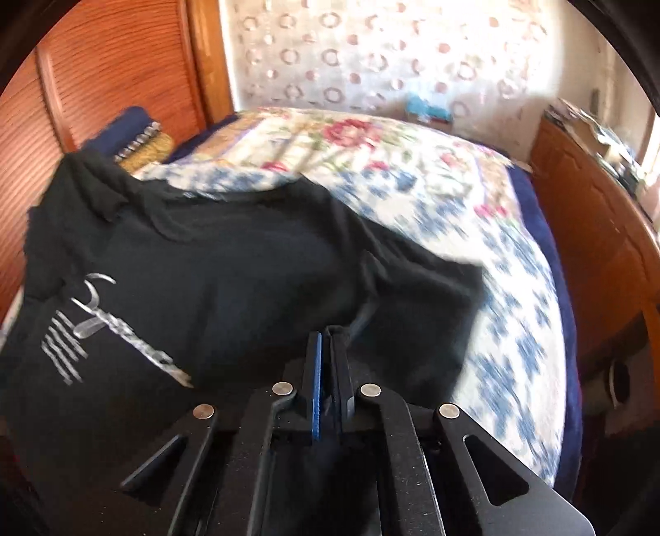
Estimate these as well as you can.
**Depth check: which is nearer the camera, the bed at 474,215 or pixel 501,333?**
pixel 501,333

